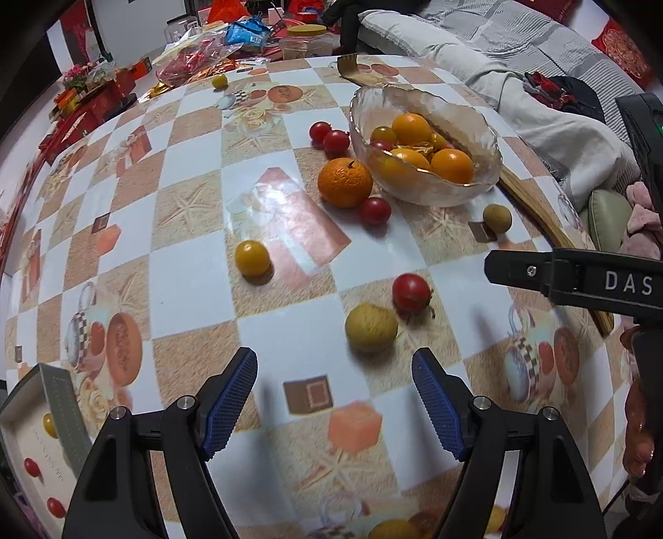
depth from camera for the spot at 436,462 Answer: 11.9 centimeters
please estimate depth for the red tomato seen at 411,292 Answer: 13.9 centimeters
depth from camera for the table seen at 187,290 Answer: 14.9 centimeters
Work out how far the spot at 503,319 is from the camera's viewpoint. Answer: 15.4 centimeters
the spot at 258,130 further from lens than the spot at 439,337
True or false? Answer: True
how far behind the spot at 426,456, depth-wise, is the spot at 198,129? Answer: 9.0 centimeters
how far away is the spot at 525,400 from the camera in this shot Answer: 13.2 centimeters
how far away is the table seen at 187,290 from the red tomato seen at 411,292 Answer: 14.1 centimeters
